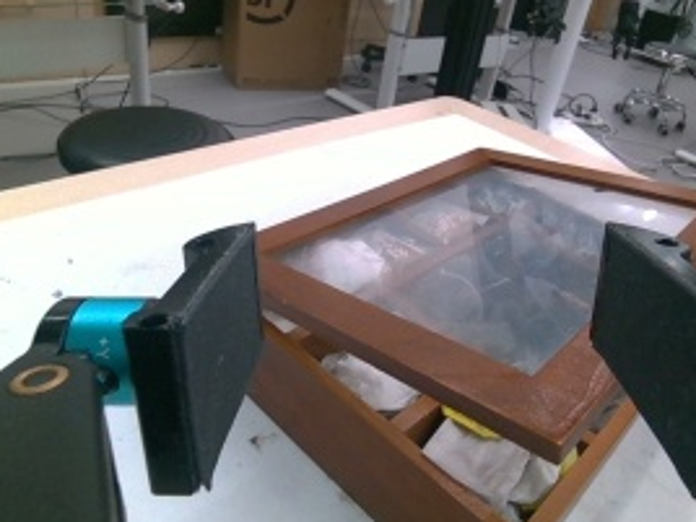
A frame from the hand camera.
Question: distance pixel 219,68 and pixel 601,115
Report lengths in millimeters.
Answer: 2156

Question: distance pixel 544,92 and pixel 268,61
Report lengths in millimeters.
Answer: 1281

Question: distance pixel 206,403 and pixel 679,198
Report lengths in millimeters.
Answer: 354

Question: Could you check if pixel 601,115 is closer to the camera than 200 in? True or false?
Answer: True.

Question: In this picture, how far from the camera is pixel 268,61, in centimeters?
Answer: 269.0

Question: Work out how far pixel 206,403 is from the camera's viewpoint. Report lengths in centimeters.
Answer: 8.2

